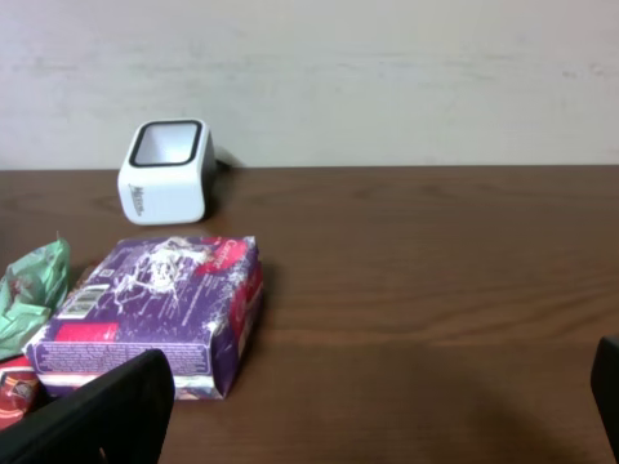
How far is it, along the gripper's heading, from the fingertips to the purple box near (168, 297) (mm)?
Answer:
161 mm
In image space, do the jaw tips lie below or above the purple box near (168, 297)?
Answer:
below
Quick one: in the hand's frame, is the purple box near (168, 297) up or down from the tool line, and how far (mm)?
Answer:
down by 85 mm
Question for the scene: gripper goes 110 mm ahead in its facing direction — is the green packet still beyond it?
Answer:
yes
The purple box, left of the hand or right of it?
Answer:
left
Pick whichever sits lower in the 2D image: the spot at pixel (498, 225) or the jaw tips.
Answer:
the jaw tips
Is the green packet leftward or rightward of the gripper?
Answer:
left
